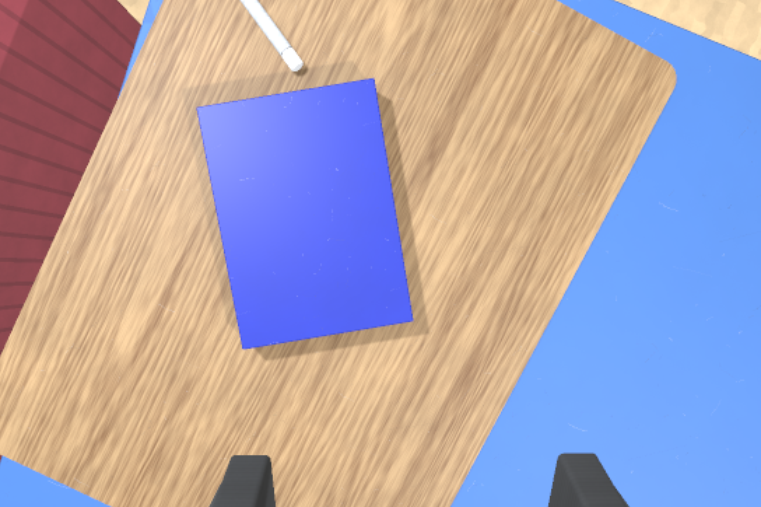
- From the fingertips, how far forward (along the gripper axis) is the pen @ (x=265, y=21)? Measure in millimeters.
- For the fingertips to be even with the pen @ (x=265, y=21), the arm must advance 348mm.
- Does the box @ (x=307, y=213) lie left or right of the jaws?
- To reach the box @ (x=307, y=213), the hand has to go left.
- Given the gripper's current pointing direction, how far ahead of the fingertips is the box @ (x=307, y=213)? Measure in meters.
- The gripper's remaining advance to be level with the box @ (x=307, y=213) is 0.282m.
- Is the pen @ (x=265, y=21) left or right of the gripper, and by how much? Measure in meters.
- The side offset from the fingertips to the pen @ (x=265, y=21) works out to 0.091m left.
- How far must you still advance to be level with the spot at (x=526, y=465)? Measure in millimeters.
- To be level with the spot at (x=526, y=465), the gripper must still advance 237mm.
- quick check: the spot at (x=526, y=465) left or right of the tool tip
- Aligning the TCP with the spot at (x=526, y=465) requires a shift to the right.
